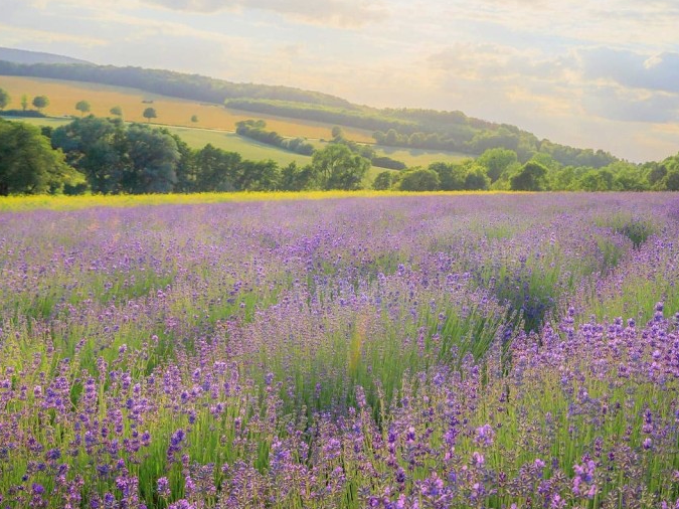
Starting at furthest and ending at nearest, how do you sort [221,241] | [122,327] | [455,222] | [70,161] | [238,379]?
[70,161]
[455,222]
[221,241]
[122,327]
[238,379]

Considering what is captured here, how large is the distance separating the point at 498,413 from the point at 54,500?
5.90 ft

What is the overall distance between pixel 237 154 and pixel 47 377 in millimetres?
57148

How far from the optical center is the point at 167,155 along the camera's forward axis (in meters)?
50.1

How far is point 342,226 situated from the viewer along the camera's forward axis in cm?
958

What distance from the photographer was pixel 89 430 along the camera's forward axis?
2.60 metres

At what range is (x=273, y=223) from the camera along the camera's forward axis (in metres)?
10.0

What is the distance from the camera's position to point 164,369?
4107 millimetres

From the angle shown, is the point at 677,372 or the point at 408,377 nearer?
the point at 677,372

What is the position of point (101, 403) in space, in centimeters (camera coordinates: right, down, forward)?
(-122, 76, 318)

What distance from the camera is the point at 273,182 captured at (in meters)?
59.3

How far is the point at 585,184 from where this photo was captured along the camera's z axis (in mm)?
63373

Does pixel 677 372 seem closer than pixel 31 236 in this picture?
Yes

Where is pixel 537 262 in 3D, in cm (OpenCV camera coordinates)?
(219, 8, 699)

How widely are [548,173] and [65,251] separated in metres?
57.7

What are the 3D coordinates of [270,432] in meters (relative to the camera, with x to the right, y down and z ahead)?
(-0.32, 0.81, 2.87)

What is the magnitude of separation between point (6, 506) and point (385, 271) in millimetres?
5219

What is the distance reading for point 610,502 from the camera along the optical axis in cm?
166

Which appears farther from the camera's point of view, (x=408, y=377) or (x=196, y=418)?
(x=408, y=377)

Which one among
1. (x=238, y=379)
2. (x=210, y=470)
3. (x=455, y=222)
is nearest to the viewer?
(x=210, y=470)

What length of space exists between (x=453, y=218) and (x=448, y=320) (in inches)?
237

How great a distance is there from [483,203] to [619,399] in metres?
13.1

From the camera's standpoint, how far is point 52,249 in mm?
7421
